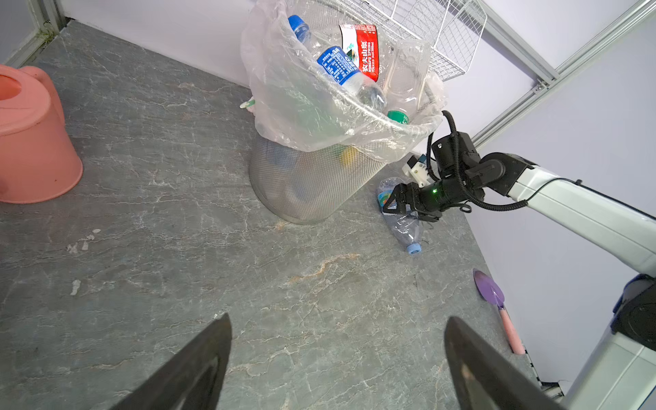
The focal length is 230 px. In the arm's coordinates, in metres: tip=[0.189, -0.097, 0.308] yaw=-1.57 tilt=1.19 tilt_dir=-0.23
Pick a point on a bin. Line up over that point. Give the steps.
Bin: pixel (312, 184)
Where the gripper would land: (219, 372)
Gap right in the picture: about 0.058 m
Gap up in the picture: about 0.230 m
Picture right, in the arm's axes = (cos(yaw), sin(yaw)) = (cos(-1.57), sin(-1.57)) = (0.001, -1.000)
Picture up, in the arm's axes = (-sin(yaw), cos(yaw)) = (1.000, 0.001)
Move = gap right * picture right + gap up * picture up = 0.058 * (0.001, -1.000) + 0.230 * (1.000, 0.001) = (0.230, -0.058) m
Goal = tip + move = (0.189, -0.097) + (0.230, -0.058) = (0.419, -0.155) m
Length of the move = sqrt(0.230^2 + (-0.058)^2) = 0.237 m
Already lined up (within 0.02 m)? 0.237 >= 0.02, so no
